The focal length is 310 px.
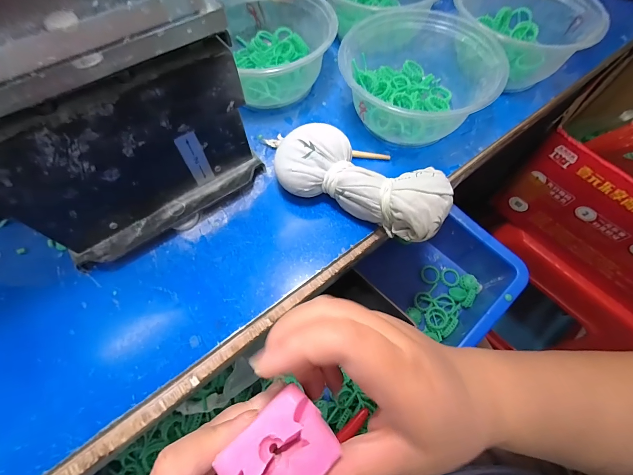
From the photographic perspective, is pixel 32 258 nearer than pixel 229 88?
No

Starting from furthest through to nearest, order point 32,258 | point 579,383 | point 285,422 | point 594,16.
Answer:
1. point 594,16
2. point 32,258
3. point 579,383
4. point 285,422

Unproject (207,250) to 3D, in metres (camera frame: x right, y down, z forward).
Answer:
(-0.086, 0.010, 0.244)

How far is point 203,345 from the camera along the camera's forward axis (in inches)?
8.39

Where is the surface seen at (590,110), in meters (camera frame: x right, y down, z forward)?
(0.519, -0.240, 0.559)

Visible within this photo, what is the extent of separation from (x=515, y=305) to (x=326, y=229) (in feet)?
3.21

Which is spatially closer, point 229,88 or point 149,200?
point 229,88

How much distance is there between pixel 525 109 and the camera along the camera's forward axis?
30.0 centimetres

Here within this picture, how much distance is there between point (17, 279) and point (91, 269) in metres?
0.06

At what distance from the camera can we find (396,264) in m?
0.38

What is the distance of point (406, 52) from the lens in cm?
35.3

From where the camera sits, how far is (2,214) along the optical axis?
0.17 metres

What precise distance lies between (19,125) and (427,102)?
0.28 meters

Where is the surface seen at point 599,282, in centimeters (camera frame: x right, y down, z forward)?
(47.1, 7.4, 49.3)

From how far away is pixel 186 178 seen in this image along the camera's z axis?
239mm

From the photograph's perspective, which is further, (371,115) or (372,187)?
(371,115)

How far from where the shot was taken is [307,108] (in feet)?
1.01

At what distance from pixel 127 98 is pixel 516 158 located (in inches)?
20.38

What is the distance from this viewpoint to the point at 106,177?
196mm

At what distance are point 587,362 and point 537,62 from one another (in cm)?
27.3

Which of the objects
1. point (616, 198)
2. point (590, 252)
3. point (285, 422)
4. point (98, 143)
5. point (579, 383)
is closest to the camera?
point (285, 422)

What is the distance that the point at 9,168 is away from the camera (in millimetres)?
156

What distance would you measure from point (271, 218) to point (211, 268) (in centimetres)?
6.1
